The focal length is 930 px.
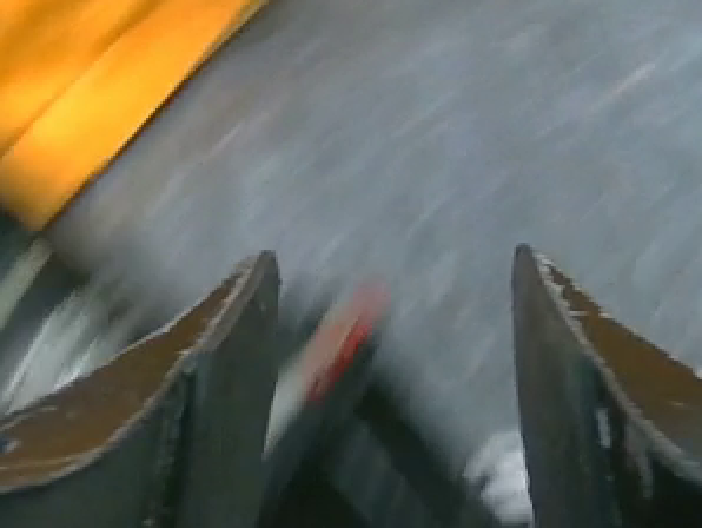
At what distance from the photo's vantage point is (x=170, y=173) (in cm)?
52.9

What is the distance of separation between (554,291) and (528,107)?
0.969ft

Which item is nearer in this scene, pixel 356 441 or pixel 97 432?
pixel 97 432

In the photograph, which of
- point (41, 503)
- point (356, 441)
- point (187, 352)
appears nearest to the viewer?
point (41, 503)

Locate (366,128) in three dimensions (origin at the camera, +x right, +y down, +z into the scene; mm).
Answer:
(8, -68, 458)

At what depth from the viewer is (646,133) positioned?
1.225 ft

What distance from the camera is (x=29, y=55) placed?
0.52 metres

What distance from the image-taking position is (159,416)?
0.284 ft

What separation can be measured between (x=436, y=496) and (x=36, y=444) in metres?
0.16

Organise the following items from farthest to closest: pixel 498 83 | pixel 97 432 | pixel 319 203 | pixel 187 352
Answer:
pixel 319 203, pixel 498 83, pixel 187 352, pixel 97 432

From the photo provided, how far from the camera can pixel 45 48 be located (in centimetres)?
52.1

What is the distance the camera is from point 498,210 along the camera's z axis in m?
0.41

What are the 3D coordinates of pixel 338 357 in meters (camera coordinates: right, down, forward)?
(-0.002, 0.019, 0.202)

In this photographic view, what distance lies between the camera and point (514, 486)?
0.33 meters

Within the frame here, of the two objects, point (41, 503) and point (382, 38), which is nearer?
point (41, 503)

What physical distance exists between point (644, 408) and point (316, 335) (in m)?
0.12

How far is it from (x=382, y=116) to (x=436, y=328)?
113mm

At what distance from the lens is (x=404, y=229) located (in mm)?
431

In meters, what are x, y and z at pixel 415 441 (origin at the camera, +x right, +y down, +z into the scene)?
(0.016, 0.042, 0.226)

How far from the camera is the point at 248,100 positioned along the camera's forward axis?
20.05 inches

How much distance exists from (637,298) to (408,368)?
0.11 m

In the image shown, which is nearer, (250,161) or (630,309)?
(630,309)

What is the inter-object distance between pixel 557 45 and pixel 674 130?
71 millimetres
